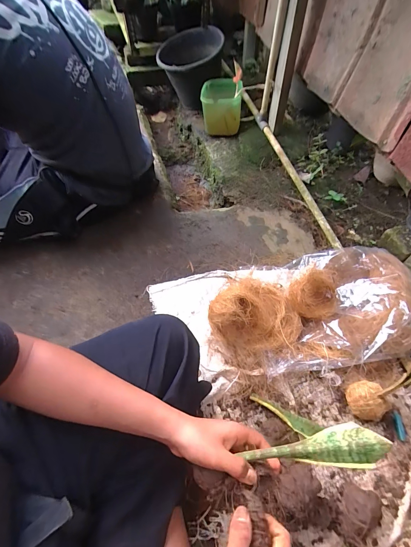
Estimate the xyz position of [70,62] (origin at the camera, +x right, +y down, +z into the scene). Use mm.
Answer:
(-263, -413, 539)

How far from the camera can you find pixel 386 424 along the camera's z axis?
1.918 feet

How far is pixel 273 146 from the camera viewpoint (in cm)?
104.6

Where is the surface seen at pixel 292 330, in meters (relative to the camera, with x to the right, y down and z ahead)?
(0.202, 0.132, 0.641)

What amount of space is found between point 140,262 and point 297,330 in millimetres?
483

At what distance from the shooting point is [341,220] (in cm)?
90.8

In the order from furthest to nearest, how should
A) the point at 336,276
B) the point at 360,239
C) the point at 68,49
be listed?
the point at 360,239 → the point at 336,276 → the point at 68,49

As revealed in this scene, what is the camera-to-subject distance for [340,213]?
3.026ft

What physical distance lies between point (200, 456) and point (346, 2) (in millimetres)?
1078

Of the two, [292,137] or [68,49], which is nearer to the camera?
[68,49]

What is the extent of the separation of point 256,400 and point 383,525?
29.7 cm

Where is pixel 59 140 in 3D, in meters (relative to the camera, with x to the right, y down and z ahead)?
(-0.354, -0.323, 0.668)

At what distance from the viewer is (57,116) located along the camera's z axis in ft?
2.004

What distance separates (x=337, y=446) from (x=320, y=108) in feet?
3.999

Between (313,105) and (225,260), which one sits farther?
(313,105)

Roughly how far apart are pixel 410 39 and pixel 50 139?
2.728ft

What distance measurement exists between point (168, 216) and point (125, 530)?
75.3 cm

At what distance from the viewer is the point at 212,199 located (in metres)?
1.185

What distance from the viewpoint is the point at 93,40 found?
576 mm

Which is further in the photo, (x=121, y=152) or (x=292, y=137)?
(x=292, y=137)

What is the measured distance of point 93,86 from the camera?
598 millimetres

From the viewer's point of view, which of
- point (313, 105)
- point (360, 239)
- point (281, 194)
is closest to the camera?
point (360, 239)

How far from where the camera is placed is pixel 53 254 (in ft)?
2.740
